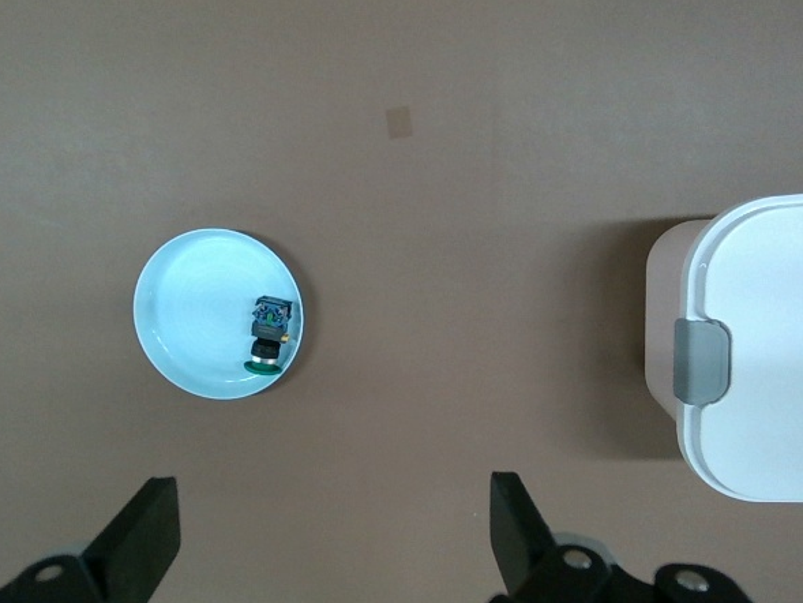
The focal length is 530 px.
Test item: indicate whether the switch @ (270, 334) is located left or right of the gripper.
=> Left.
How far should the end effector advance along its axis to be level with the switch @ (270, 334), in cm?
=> About 37.7 cm.
